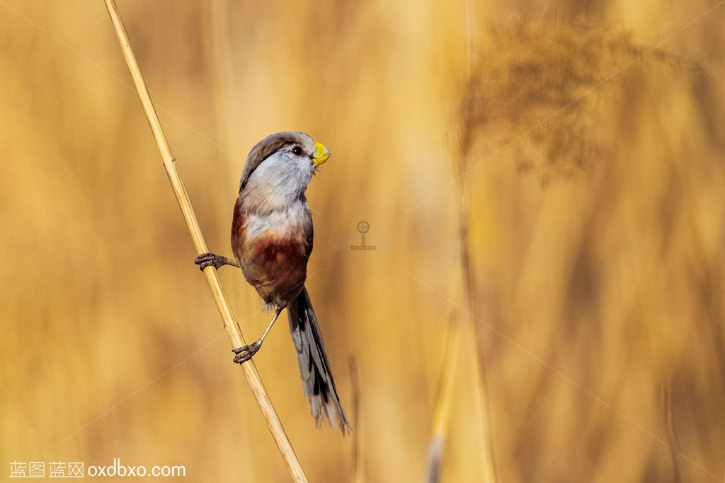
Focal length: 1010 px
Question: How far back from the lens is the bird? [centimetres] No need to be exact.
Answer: 54

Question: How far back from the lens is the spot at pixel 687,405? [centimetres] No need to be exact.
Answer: 66

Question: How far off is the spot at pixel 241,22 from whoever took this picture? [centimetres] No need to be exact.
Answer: 62

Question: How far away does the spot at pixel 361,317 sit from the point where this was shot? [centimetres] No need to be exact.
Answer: 61

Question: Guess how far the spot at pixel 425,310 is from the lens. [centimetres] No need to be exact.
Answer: 62

